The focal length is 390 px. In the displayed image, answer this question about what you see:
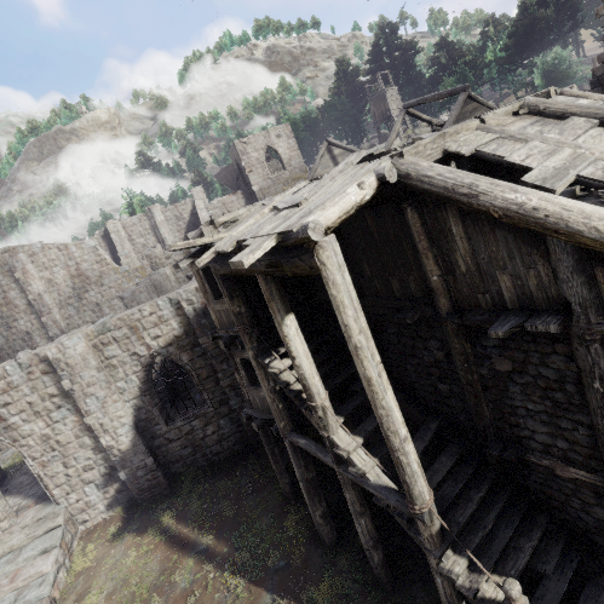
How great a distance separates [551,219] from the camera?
4963 millimetres

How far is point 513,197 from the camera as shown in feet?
17.3

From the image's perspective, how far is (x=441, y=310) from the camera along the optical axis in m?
7.34

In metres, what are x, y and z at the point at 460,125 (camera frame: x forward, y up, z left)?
(7.29, 3.58, -3.21)

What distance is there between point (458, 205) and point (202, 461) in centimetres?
1571

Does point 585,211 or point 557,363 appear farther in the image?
point 557,363

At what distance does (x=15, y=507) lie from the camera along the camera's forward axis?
18444 millimetres

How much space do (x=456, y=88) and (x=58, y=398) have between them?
78.3 feet

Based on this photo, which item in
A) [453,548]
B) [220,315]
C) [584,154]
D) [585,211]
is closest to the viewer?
[585,211]

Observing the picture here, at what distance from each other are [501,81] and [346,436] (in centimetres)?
7838

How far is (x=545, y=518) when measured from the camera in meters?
7.58

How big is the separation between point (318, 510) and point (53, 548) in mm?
10686

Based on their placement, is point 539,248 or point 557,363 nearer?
point 539,248

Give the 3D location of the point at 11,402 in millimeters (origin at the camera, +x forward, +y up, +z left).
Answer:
(15725, -3618, 10684)

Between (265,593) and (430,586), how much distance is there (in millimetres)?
4870

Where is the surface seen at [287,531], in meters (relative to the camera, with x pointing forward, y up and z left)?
(13.31, -7.38, 0.39)

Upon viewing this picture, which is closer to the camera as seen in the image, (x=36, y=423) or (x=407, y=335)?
(x=407, y=335)

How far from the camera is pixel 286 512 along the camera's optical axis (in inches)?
551

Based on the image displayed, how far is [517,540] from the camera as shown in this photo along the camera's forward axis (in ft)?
24.5

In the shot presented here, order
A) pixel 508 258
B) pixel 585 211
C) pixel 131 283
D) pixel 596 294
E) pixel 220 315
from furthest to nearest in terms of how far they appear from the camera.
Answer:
pixel 131 283 → pixel 220 315 → pixel 508 258 → pixel 596 294 → pixel 585 211

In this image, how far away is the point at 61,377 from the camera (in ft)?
50.7

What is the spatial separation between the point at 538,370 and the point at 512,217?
2.80 metres

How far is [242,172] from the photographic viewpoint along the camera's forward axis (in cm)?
3983
